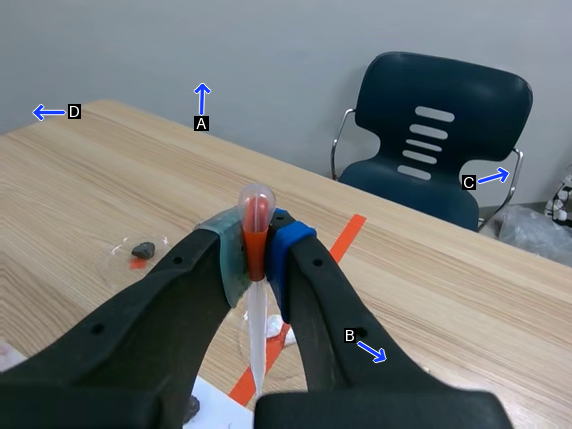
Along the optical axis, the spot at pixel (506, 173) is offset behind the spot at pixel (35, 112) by 34.6 cm.
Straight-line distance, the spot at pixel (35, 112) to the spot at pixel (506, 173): 173.8 cm.
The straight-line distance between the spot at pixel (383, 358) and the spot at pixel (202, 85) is 112.9 cm.
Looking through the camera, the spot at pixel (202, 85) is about 106.7 cm away.
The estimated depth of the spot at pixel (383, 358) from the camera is 5.9 cm.
